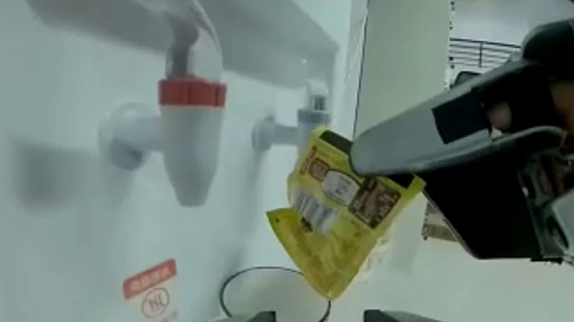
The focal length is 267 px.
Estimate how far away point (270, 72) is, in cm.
18.0
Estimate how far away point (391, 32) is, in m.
1.282
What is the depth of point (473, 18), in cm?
489.6
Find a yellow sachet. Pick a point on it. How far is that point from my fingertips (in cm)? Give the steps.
Where the fingertips would meet: at (339, 308), depth ≈ 11.0 cm
Yellow sachet: at (335, 212), depth ≈ 14.7 cm
Forward = object depth − fingertip depth = 14.7 − 11.0 = 3.7 cm
Right of the fingertips ≈ 0.0 cm
Down from the fingertips ≈ -3.8 cm
Straight-line distance = √(forward² + right² + down²) = √(3.7² + 0.0² + (-3.8)²) = 5.3 cm
